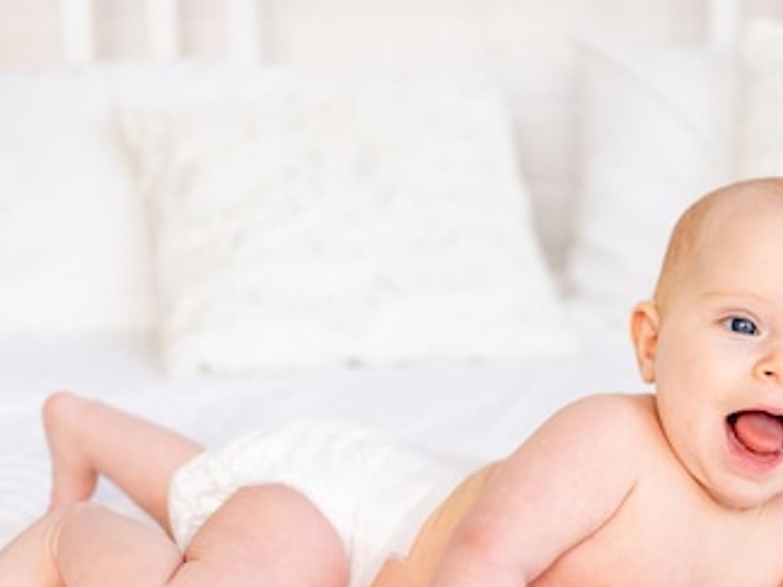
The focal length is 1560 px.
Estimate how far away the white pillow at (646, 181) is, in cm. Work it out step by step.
Edge pixels: (641, 43), (620, 334)
True span ≈ 38.6 cm
Span in pixels = √((641 - 620)² + (334 - 43)²) = 292 px
Distance from the camera = focal length · true span / span in pixels = 1560 · 38.6 / 292 = 206.2 cm
